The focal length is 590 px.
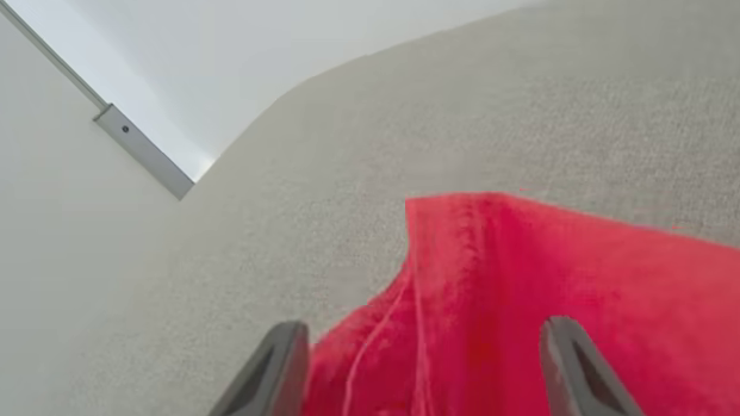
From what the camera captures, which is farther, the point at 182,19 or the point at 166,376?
the point at 182,19

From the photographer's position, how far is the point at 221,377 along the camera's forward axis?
28.8cm

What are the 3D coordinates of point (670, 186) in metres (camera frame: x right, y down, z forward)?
(0.103, -0.008, 0.195)

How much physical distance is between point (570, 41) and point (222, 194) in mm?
296

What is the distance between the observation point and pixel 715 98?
0.22 meters

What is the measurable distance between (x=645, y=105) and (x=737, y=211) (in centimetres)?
8.1

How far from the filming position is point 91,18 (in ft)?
3.34

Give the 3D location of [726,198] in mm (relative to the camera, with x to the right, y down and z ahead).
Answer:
(112, -4, 176)

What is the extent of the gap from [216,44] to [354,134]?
0.56m

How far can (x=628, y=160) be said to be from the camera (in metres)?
0.22

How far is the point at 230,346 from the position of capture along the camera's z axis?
30.5 centimetres

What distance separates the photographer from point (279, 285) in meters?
0.32

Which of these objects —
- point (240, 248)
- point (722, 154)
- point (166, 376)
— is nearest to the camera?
point (722, 154)

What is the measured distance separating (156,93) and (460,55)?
77.4 cm

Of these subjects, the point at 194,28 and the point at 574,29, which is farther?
the point at 194,28

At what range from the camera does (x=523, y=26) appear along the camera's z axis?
38.3 cm

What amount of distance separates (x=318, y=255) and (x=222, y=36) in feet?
2.13

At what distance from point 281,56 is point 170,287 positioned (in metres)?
0.51

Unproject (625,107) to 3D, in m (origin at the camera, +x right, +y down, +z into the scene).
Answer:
(0.107, -0.042, 0.246)

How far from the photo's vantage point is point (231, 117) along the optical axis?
1.00m

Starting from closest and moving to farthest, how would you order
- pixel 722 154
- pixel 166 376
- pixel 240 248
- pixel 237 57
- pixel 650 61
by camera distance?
pixel 722 154
pixel 650 61
pixel 166 376
pixel 240 248
pixel 237 57

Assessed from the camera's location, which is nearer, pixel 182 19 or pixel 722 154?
pixel 722 154

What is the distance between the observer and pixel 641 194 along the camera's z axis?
20.1cm
